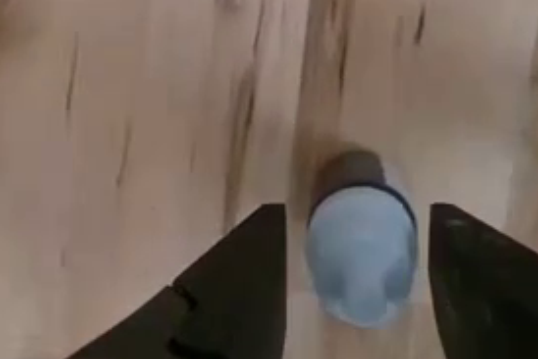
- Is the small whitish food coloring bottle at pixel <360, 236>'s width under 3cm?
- Yes
